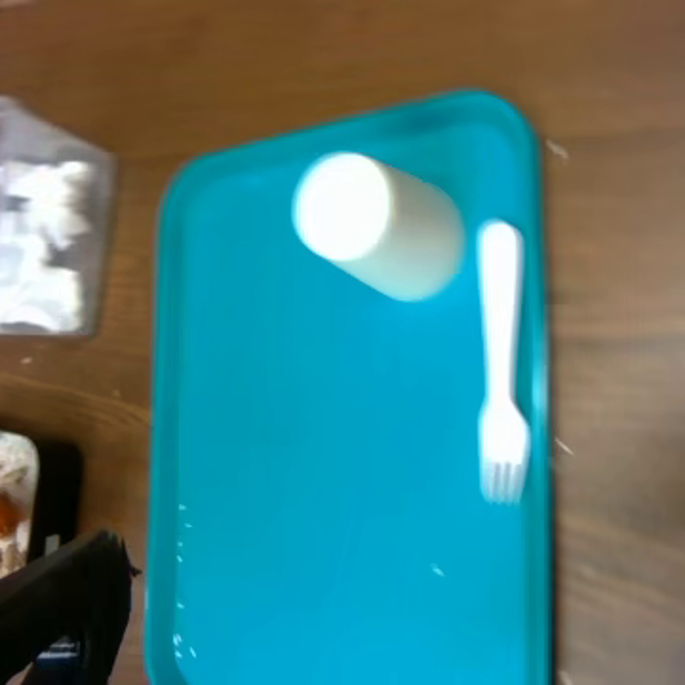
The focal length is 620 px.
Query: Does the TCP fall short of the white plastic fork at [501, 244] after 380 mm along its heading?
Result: no
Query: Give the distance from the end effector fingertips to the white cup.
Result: 238 mm
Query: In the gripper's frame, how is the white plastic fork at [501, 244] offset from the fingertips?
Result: right: 47 mm / down: 27 mm / forward: 275 mm
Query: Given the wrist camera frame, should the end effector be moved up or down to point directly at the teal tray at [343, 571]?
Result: down
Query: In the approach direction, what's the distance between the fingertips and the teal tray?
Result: 227 mm
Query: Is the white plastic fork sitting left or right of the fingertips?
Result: right
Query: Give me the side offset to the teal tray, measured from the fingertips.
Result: left: 49 mm
